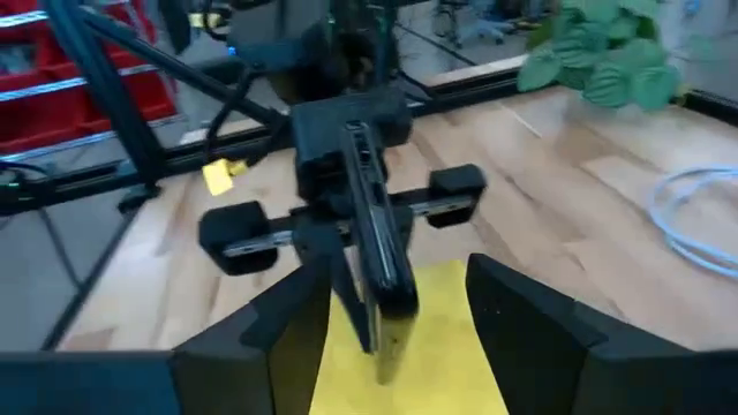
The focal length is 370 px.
Input: When you look at this picture and think about how far things are from the camera, which would you say is nearer, the spot at pixel (633, 136) or the spot at pixel (633, 357)? Return JSON.
Output: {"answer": "spot at pixel (633, 357)"}
Input: How far away does the spot at pixel (300, 62) sit from the point where this was shot, in cm? Return JSON.
Output: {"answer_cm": 23.2}
Input: Can you measure the spot at pixel (300, 62) to the spot at pixel (663, 206), in cm? Return JSON.
Output: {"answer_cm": 33.6}
Input: What's the distance to the spot at pixel (536, 333) from the camera position, in cm? Return JSON.
Output: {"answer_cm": 7.1}
